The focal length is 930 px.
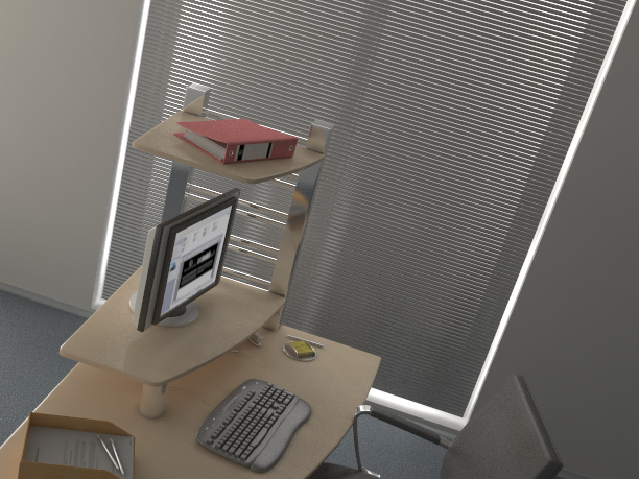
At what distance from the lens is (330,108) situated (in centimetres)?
421

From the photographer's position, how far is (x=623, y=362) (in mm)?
4276

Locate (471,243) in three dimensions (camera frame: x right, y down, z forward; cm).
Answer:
(70, 2, 430)

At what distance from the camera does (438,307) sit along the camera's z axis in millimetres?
4437

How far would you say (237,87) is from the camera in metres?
4.26

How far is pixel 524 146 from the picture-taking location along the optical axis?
13.5 feet

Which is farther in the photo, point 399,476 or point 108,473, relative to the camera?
point 399,476

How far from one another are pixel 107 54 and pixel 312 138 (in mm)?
1425

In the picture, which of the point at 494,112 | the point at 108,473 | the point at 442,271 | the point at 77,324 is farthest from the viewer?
the point at 77,324

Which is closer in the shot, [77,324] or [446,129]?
[446,129]

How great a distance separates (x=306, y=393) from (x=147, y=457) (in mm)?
722

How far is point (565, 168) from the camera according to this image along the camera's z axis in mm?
4149

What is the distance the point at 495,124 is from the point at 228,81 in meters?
1.21

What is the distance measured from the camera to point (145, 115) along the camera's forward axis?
439cm

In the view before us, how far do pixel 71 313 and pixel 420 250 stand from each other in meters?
1.83

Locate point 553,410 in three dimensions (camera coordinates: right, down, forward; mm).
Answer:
(1116, 817, 4426)

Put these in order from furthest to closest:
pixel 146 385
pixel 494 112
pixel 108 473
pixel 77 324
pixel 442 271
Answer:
pixel 77 324 → pixel 442 271 → pixel 494 112 → pixel 146 385 → pixel 108 473

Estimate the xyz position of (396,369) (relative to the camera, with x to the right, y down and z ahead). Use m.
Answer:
(0.38, 0.65, 4.59)

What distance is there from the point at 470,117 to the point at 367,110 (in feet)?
1.48

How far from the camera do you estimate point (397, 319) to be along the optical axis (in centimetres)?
450

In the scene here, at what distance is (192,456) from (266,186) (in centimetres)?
188

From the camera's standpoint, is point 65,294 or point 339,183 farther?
point 65,294

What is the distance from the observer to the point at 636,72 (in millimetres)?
3846
